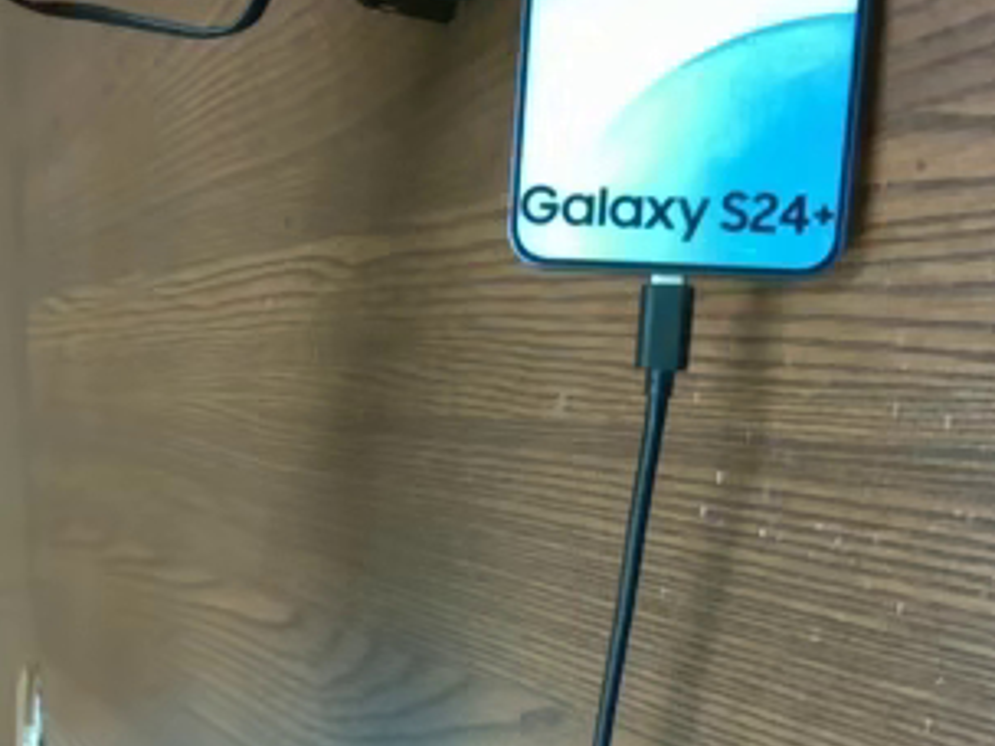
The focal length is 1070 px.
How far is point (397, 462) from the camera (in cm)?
41.0
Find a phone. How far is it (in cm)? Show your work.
Position in the image: (688, 60)
Opposite edges: (520, 98), (857, 114)
Size in the image = √((857 - 520)² + (114 - 98)²) = 337 px
Actual size ≈ 7.5 cm
Distance = focal length × actual size / size in the image = 1070 × 7.5 / 337 = 23.8 cm
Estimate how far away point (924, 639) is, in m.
0.238
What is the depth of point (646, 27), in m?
0.241
